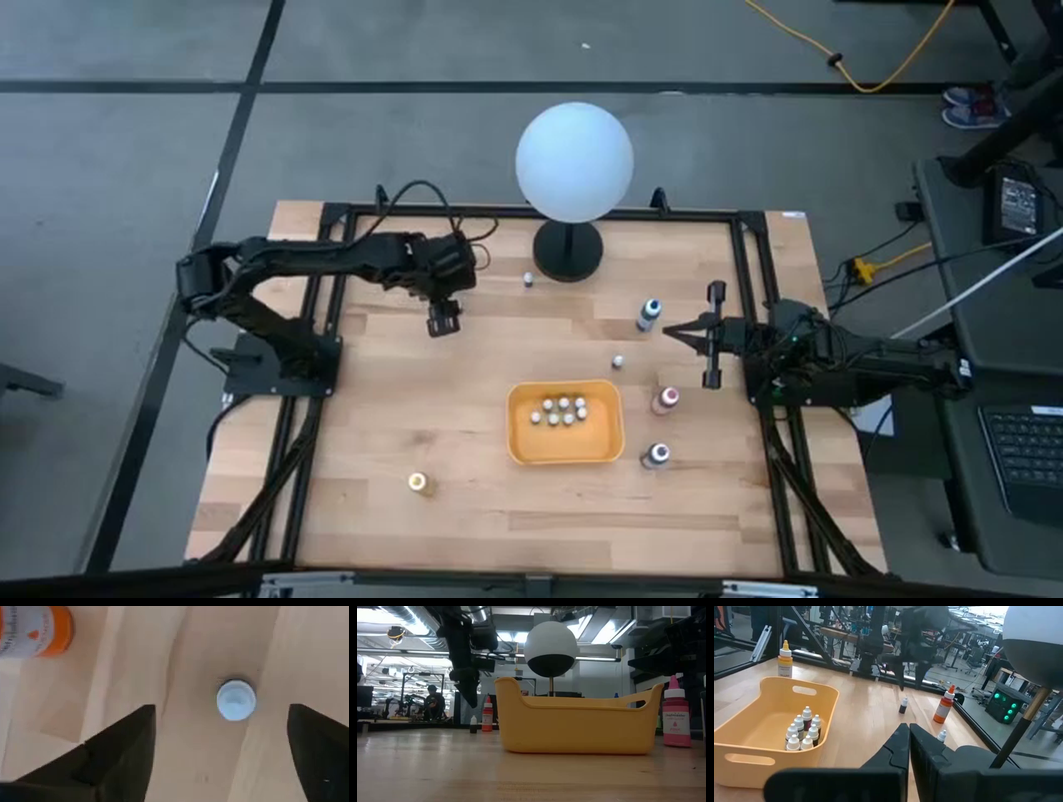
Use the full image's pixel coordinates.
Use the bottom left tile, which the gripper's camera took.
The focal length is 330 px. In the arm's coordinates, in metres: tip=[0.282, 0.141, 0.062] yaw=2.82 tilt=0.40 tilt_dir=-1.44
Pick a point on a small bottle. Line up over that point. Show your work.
Small bottle: at (237, 699)
Spot straight below the gripper: (235, 701)
Offset right in the image ≈ 0.001 m
Offset up in the image ≈ 0.001 m
Image right, in the arm's axes = (cos(yaw), sin(yaw)) = (cos(2.82), sin(2.82)) = (-0.949, 0.316)
Image up, in the arm's axes = (-sin(yaw), cos(yaw)) = (-0.316, -0.949)
Move = offset right × image right + offset up × image up = 0.001 × (-0.949, 0.316) + 0.001 × (-0.316, -0.949) = (-0.001, -0.001) m
Target = tip + move = (0.282, 0.141) + (-0.001, -0.001) = (0.281, 0.140) m
Distance to move = √((-0.001)² + (-0.001)²) = 0.001 m
Lined up before moving (within 0.02 m)? 0.001 < 0.02, so yes
